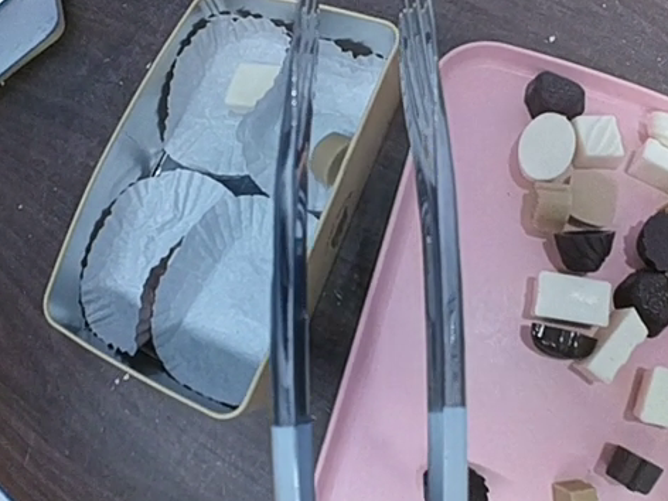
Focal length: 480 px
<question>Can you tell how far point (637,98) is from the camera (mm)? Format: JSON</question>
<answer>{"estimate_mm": 221}</answer>
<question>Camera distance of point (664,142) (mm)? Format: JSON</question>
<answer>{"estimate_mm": 204}</answer>
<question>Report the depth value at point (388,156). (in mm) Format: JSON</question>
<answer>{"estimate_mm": 243}</answer>
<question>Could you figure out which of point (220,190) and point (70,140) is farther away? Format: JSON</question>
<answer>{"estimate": "point (70,140)"}</answer>
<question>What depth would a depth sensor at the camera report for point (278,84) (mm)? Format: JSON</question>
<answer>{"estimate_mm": 227}</answer>
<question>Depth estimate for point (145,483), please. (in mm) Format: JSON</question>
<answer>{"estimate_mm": 224}</answer>
